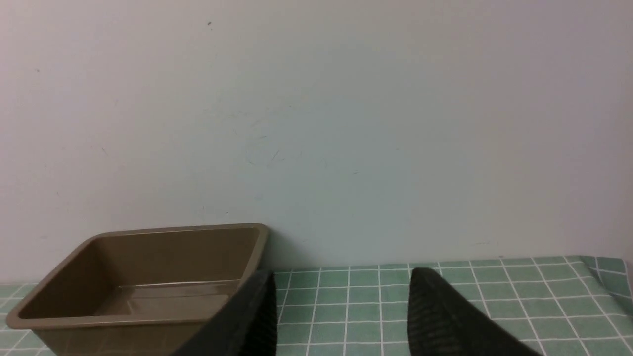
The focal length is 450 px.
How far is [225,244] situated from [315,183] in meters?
0.180

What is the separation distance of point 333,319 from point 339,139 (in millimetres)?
255

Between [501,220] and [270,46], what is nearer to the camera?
[270,46]

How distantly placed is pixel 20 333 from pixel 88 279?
5.25 inches

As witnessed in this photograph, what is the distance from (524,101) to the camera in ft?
1.982

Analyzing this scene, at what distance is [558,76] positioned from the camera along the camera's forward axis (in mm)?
586

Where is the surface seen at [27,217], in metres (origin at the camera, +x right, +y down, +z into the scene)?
(-0.506, 0.053, 0.764)

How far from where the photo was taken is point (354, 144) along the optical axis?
655 millimetres

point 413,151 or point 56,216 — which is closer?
point 413,151

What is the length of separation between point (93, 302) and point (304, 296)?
33.1 centimetres

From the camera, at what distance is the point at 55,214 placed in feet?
2.481

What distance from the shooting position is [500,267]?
26.94 inches

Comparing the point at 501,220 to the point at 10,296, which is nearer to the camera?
the point at 501,220

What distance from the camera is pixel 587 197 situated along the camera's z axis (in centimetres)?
65.4

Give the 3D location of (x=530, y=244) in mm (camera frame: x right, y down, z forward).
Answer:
(315, 90, 695)

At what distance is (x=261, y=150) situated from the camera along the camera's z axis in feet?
2.210

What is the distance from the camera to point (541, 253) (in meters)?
0.699

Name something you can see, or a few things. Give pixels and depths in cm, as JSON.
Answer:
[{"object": "wall", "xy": [346, 123], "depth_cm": 64.2}]
